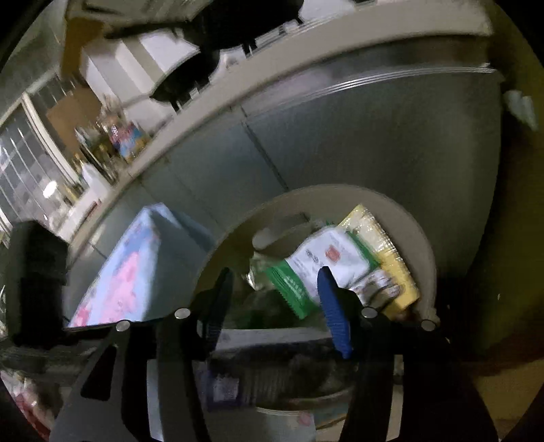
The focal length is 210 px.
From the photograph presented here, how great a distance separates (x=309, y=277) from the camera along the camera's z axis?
0.563 ft

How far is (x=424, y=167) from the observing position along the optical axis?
8.29 inches

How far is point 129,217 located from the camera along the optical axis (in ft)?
2.612

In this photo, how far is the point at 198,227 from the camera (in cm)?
52.0

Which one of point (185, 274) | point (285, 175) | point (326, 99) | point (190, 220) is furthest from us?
point (190, 220)

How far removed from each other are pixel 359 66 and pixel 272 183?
268 millimetres

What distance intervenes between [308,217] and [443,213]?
0.712 ft

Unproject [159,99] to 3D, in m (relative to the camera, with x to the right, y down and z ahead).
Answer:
(-0.403, -0.439, 0.571)

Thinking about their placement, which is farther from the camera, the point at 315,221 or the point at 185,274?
the point at 185,274

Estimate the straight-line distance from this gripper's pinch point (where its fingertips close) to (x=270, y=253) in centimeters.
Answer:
12.7

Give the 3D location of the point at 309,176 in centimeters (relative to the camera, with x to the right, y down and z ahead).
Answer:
(6.0, -7.5, 33.6)

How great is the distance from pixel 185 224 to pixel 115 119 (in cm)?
98.5

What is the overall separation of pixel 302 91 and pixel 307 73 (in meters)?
0.027

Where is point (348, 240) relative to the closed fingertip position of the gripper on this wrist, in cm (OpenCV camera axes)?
(6.0, -2.2, 3.3)

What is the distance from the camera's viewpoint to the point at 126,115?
0.903 metres

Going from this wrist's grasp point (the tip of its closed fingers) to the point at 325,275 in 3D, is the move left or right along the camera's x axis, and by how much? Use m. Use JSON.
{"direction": "right", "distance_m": 0.027}

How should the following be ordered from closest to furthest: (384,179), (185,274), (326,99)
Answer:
1. (326,99)
2. (384,179)
3. (185,274)

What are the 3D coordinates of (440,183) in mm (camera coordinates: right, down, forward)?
(225, -52, 211)

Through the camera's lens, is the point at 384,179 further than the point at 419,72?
Yes

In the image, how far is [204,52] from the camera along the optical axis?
48.7 cm

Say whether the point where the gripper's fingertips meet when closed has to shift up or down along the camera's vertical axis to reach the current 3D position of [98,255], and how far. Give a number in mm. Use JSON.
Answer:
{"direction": "down", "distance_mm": 110}

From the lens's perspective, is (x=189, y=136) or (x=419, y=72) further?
(x=189, y=136)

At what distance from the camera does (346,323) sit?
0.071 metres

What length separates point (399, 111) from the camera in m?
0.180

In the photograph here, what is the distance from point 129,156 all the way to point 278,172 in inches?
39.40

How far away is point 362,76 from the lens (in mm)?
173

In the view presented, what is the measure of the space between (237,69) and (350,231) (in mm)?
245
